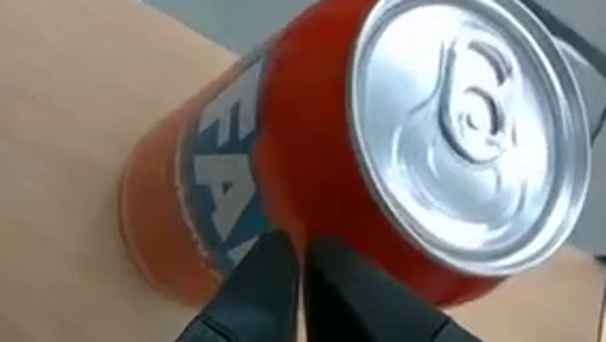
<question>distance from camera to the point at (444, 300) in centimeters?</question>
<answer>12.4 centimetres</answer>
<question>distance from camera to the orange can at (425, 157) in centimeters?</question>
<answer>11.9 centimetres</answer>
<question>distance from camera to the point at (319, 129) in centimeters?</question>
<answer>11.6 centimetres</answer>
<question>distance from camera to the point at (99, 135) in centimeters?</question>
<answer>21.3 centimetres</answer>
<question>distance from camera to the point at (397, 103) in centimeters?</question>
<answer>11.8 centimetres</answer>
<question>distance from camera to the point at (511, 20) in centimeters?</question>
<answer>13.3 centimetres</answer>
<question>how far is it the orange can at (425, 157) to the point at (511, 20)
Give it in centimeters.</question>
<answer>3.5 centimetres</answer>
